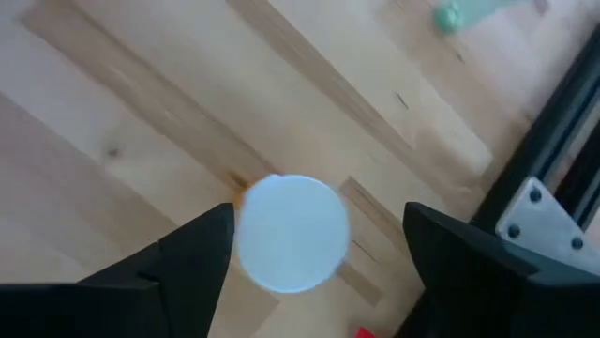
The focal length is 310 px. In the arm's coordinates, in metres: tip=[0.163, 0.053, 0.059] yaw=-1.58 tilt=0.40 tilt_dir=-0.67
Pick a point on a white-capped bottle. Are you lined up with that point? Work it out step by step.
White-capped bottle: at (293, 233)
Spot straight below the gripper: (307, 209)
Gap right in the picture ≈ -0.006 m
Gap up in the picture ≈ -0.010 m
Picture right, in the arm's axes = (cos(yaw), sin(yaw)) = (cos(-1.58), sin(-1.58)) = (-0.009, -1.000)
Picture up, in the arm's axes = (-sin(yaw), cos(yaw)) = (1.000, -0.009)
Move = gap right · picture right + gap up · picture up = -0.006 · (-0.009, -1.000) + (-0.010) · (1.000, -0.009) = (-0.010, 0.006) m
New position = tip + move = (0.163, 0.053) + (-0.010, 0.006) = (0.153, 0.059) m
Length of the move = √((-0.010)² + 0.006²) = 0.012 m
Lined up (within 0.02 m)? 0.012 < 0.02, so yes
